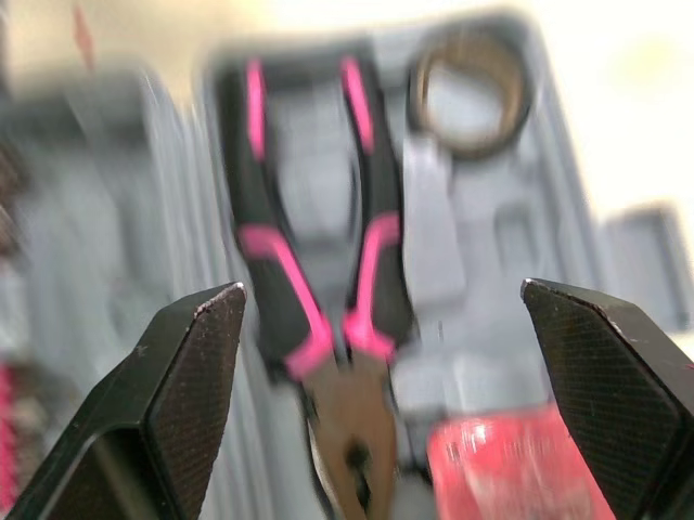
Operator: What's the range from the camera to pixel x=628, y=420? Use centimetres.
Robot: 6.5cm.
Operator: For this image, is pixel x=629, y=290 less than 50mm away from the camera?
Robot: No.
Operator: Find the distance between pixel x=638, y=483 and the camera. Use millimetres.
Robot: 63mm.
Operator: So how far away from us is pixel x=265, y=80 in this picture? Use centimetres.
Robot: 14.7cm.
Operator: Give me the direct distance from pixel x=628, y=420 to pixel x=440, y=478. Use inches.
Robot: 2.9in.
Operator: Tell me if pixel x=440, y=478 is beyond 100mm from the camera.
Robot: Yes.
